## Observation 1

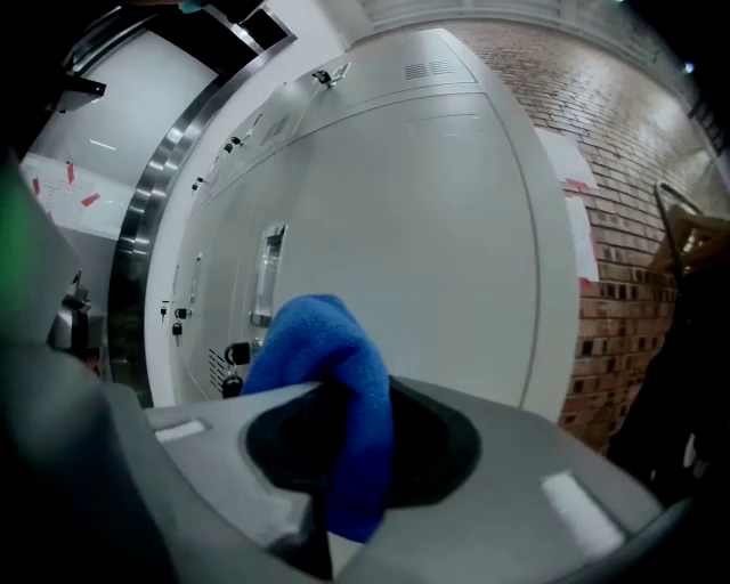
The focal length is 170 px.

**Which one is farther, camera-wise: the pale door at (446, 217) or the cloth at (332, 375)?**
the pale door

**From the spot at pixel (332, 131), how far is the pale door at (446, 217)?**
~18.5 cm

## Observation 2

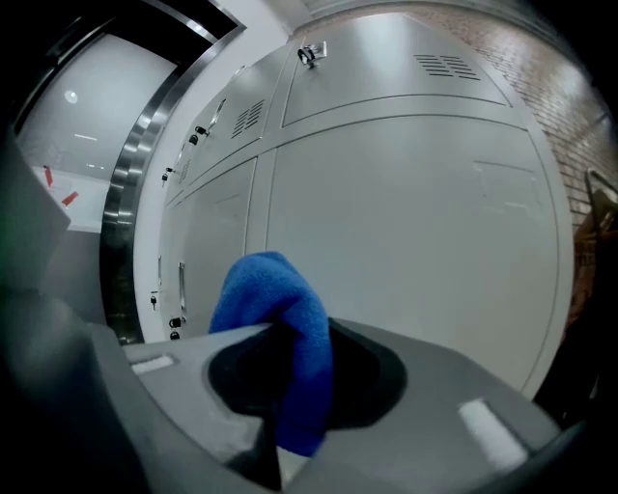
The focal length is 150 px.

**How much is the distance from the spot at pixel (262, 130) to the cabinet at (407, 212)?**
~20.3 cm

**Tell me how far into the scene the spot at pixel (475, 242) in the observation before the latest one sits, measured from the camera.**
~9.5 cm

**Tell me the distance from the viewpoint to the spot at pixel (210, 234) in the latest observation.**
~19.6 cm

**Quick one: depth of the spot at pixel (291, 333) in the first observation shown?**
~8.7 cm

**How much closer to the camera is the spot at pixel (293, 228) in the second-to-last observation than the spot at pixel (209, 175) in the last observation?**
6.2 cm

